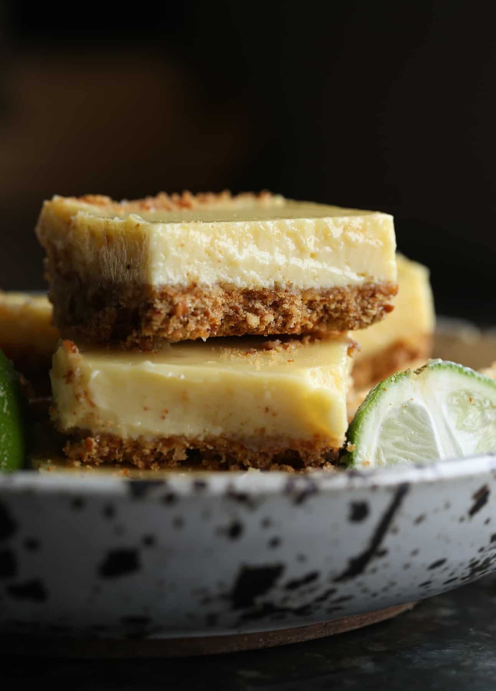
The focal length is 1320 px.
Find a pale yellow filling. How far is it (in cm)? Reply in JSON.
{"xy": [224, 243], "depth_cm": 23.0}
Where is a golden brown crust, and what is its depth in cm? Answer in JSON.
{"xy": [207, 311], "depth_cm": 22.9}
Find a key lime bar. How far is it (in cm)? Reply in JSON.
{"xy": [213, 267], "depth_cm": 23.0}
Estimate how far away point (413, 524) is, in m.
0.19
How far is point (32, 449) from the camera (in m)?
0.23
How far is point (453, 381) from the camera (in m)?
0.23
